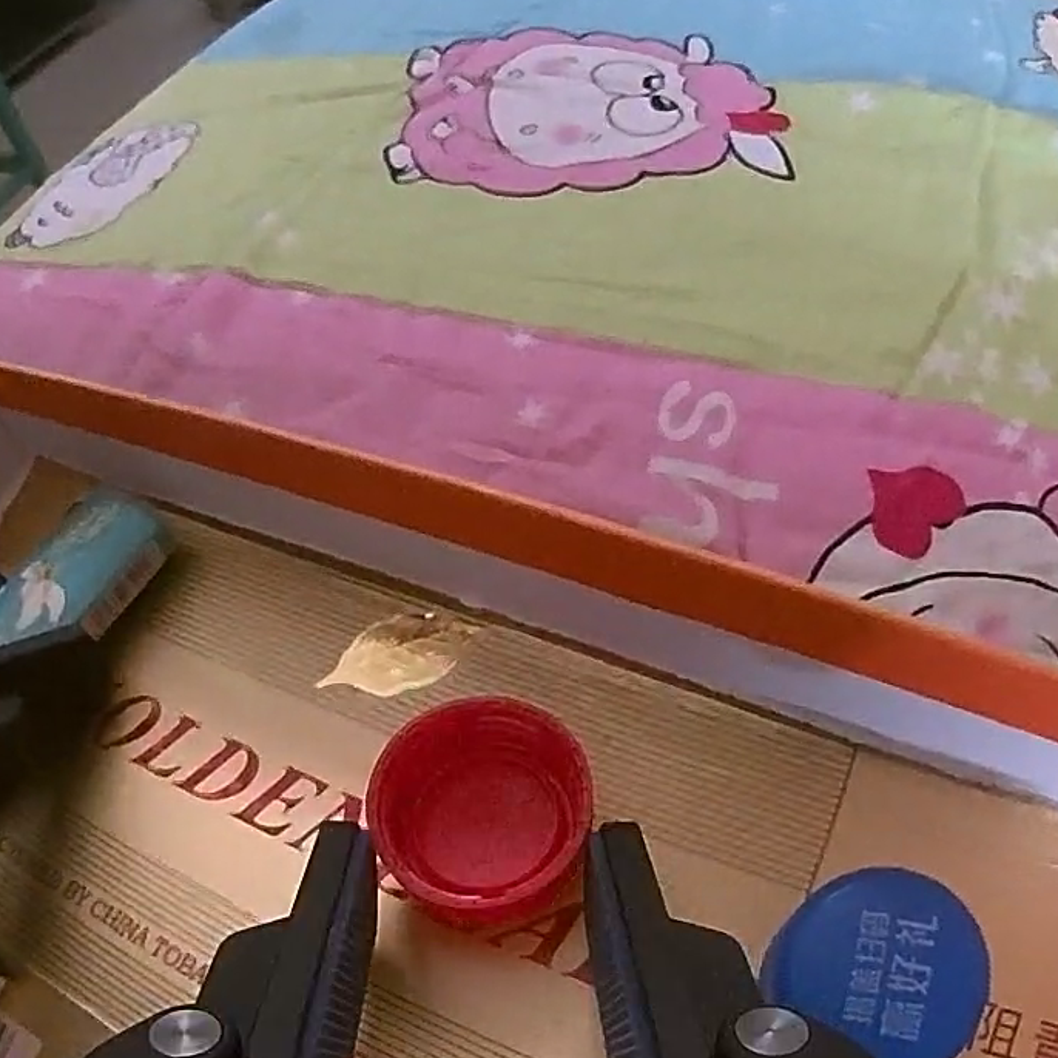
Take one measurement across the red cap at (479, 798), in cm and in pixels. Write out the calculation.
Real span ≈ 3.1 cm
Opposite edges: (479, 699), (479, 926)
Span in pixels = 926 - 699 = 227 px
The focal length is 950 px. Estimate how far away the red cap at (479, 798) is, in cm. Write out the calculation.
Distance = focal length * real span / span in pixels = 950 * 3.1 / 227 = 13.0 cm
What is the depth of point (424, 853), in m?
0.127
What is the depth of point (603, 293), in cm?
19.7
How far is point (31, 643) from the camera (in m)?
0.142
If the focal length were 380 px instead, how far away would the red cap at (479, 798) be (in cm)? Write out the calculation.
Distance = focal length * real span / span in pixels = 380 * 3.1 / 227 = 5.2 cm
